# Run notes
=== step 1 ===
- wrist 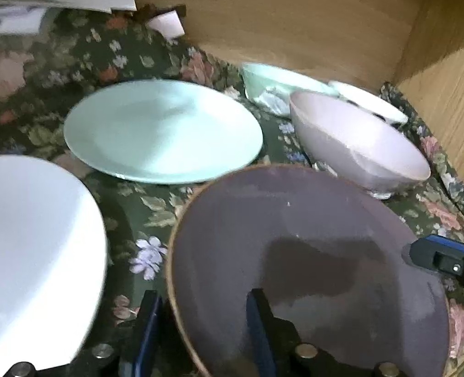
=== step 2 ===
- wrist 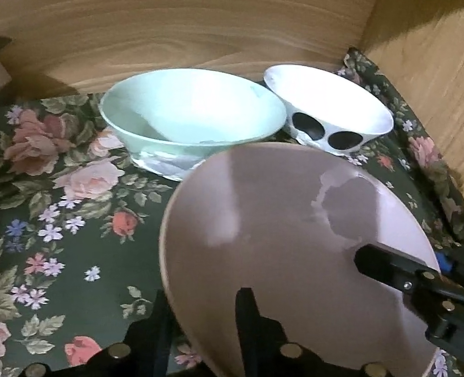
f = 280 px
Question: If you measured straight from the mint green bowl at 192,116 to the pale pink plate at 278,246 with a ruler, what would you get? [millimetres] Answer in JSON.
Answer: {"estimate_mm": 156}

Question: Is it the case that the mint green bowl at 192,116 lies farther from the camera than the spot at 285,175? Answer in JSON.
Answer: {"estimate": true}

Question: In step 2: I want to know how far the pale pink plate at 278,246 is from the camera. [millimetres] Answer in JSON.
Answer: {"estimate_mm": 172}

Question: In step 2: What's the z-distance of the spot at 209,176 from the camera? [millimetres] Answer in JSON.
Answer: {"estimate_mm": 152}

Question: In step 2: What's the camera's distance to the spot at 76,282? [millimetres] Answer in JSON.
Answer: {"estimate_mm": 141}

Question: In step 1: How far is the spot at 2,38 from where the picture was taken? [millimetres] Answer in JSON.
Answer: {"estimate_mm": 178}

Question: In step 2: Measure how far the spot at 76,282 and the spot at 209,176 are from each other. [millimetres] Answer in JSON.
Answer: {"estimate_mm": 101}

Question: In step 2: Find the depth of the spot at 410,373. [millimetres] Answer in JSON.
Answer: {"estimate_mm": 92}

